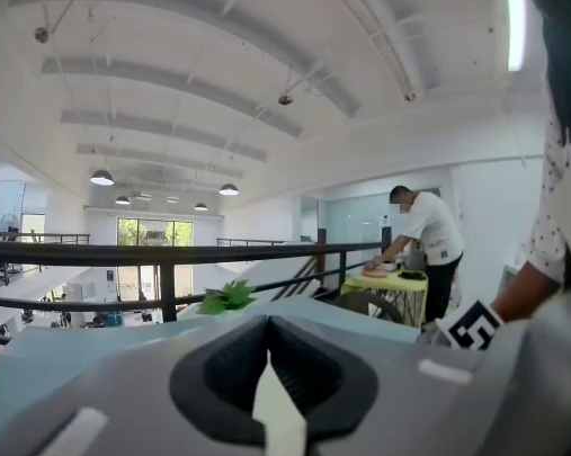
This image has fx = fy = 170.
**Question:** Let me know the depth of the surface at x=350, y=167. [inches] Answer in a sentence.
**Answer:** The distance from the camera to the surface at x=350, y=167 is 143.9 inches.

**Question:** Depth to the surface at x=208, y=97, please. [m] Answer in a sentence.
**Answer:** Relative to the camera, the surface at x=208, y=97 sits at a depth of 2.585 meters.

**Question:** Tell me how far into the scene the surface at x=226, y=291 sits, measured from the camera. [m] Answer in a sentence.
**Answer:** The surface at x=226, y=291 sits 0.493 meters from the camera.

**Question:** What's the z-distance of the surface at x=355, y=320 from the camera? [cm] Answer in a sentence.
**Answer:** From where the picture was taken, the surface at x=355, y=320 is about 61.6 centimeters away.

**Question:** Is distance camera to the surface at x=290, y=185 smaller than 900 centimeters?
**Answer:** yes

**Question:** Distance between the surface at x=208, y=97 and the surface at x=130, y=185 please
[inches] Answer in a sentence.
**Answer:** A straight line from the surface at x=208, y=97 to the surface at x=130, y=185 would be 194.7 inches long.

